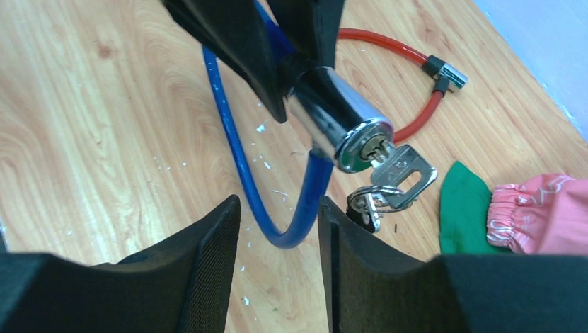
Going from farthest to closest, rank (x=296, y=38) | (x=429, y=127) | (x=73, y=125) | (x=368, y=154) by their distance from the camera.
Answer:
(x=429, y=127), (x=73, y=125), (x=296, y=38), (x=368, y=154)

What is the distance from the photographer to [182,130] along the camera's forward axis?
11.59 inches

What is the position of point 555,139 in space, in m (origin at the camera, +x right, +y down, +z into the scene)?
(0.396, -0.041, 0.459)

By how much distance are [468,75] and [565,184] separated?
235 mm

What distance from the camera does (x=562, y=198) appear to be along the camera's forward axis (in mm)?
277

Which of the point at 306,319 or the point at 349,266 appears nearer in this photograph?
the point at 349,266

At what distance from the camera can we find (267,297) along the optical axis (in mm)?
262

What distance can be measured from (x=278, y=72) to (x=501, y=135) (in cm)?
41.9

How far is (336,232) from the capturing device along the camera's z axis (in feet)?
0.315

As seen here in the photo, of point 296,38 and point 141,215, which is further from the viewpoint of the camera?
point 141,215

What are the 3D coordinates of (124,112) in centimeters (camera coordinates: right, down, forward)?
(-15.9, -5.1, 28.4)

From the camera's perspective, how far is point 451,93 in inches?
16.86

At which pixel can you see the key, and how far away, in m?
(402,172), 0.100 m

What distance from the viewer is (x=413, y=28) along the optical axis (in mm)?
459

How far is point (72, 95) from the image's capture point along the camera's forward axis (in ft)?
0.904

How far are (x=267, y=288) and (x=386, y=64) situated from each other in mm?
322

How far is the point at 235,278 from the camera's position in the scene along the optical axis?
10.24 inches

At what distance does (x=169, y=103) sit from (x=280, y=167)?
0.420 feet
